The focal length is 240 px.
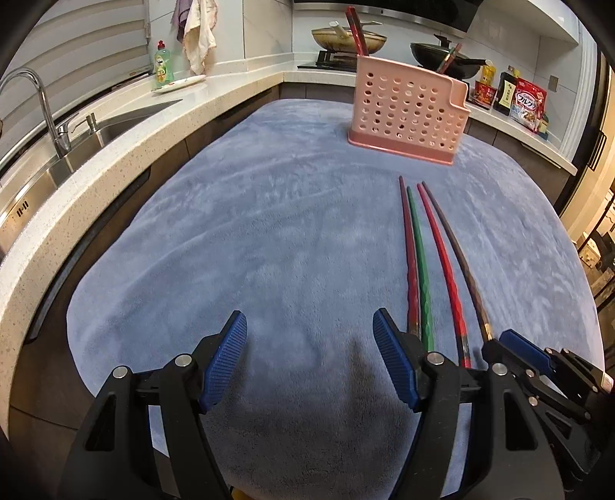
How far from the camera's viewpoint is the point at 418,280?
18.2 centimetres

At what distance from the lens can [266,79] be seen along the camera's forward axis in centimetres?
53.7

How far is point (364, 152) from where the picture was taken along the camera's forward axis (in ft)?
1.060

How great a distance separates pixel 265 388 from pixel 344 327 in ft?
0.225

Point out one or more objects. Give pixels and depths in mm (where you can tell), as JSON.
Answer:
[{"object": "dish soap bottle", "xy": [163, 65]}, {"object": "chopsticks", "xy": [423, 269], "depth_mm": 187}]

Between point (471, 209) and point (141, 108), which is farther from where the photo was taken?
point (141, 108)

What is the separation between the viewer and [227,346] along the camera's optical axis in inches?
3.65

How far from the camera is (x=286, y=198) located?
0.242 metres

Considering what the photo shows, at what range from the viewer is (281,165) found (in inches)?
11.25

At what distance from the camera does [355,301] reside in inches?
6.72

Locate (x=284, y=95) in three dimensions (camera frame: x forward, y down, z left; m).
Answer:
(0.702, -0.541, 0.085)

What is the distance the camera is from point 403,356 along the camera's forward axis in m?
0.078

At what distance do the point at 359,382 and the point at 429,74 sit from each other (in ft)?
1.179

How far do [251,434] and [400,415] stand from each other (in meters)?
0.094

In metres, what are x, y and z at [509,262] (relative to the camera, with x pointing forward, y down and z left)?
(0.199, 0.015, -0.231)

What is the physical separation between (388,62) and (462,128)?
0.158 meters

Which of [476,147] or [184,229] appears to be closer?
[184,229]
